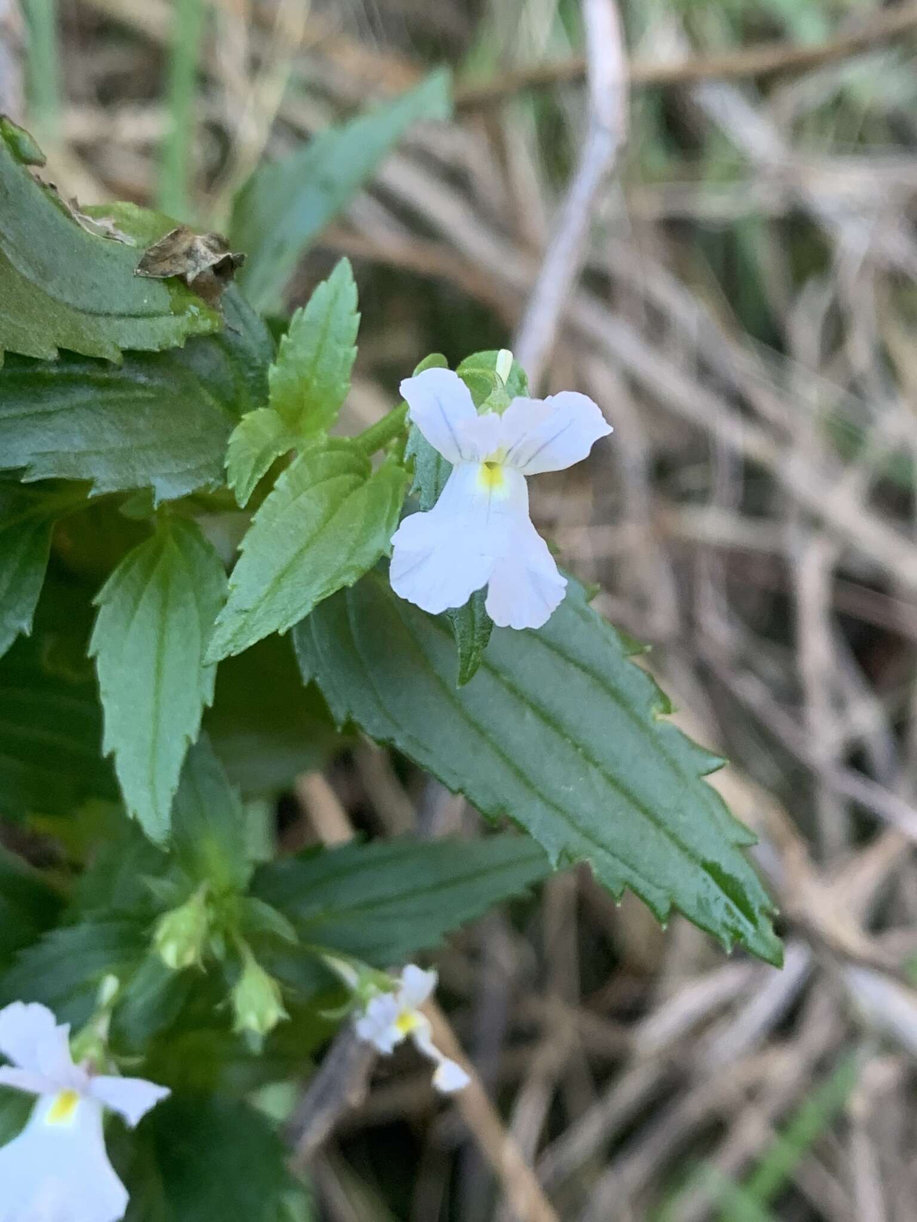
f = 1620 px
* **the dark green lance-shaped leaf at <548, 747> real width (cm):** 1.9
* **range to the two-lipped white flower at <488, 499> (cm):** 12.8
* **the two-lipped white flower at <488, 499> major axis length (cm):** 2.0
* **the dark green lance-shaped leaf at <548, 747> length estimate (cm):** 4.6
